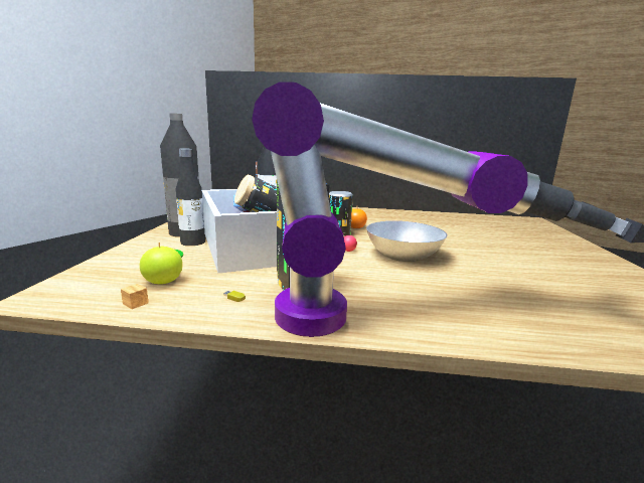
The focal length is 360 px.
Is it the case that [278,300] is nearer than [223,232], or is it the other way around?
[278,300]

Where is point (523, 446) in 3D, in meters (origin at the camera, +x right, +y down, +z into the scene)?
(0.623, 0.632, 1.109)

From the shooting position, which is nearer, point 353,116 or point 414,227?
point 353,116

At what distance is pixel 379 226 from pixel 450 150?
414mm

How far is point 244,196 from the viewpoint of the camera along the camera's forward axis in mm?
739

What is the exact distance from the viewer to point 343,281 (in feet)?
2.344

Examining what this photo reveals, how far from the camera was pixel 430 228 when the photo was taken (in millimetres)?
903

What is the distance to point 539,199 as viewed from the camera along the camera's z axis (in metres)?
0.546

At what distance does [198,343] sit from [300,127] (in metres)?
0.340

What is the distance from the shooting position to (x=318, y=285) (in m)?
0.519

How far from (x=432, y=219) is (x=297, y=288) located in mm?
835

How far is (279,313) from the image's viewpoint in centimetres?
53.1

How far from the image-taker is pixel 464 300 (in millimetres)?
651

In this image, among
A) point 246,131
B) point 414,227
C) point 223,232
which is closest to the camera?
point 223,232

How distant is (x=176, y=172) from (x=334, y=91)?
66.1 cm

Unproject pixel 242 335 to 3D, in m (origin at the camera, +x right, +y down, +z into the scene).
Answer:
(-0.115, 0.136, 0.518)

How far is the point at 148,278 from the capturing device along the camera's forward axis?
0.645 metres

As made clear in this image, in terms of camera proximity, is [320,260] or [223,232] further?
[223,232]

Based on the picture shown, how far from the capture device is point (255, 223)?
0.729 metres

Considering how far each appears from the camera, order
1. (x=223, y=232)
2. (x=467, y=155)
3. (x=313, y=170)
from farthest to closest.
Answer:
1. (x=223, y=232)
2. (x=467, y=155)
3. (x=313, y=170)

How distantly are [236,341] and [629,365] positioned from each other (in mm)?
535

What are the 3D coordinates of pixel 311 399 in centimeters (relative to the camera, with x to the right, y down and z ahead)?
(-3.7, 55.9, 126.7)

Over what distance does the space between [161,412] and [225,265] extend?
770 millimetres
